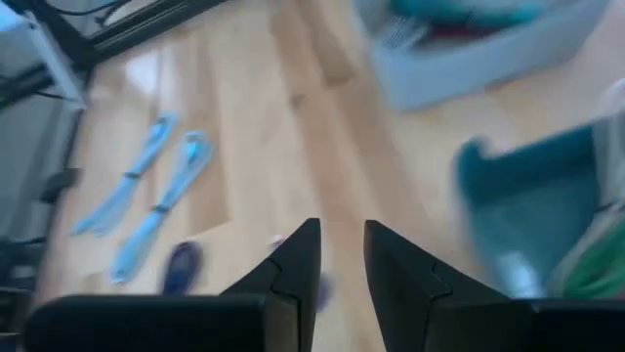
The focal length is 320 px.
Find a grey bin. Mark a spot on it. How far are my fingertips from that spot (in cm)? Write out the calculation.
Where the fingertips would meet: at (345, 231), depth ≈ 10.9 cm
Grey bin: at (428, 73), depth ≈ 25.6 cm
Ahead = object depth - fingertip depth = 25.6 - 10.9 = 14.7 cm
Right of the fingertips ≈ 8.2 cm
Down from the fingertips ≈ -10.2 cm
Total distance = sqrt(ahead^2 + right^2 + down^2) = sqrt(14.7^2 + 8.2^2 + (-10.2)^2) = 19.7 cm
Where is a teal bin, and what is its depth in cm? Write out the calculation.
Position in the image: (528, 189)
Edge pixels: (523, 148), (541, 284)
Apparent size = sqrt((541 - 523)^2 + (284 - 148)^2) = 137 px
Actual size ≈ 8.9 cm
Distance from the camera = focal length * actual size / apparent size = 320 * 8.9 / 137 = 20.8 cm
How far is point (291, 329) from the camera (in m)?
0.049
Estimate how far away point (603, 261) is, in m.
0.173
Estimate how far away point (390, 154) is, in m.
0.284
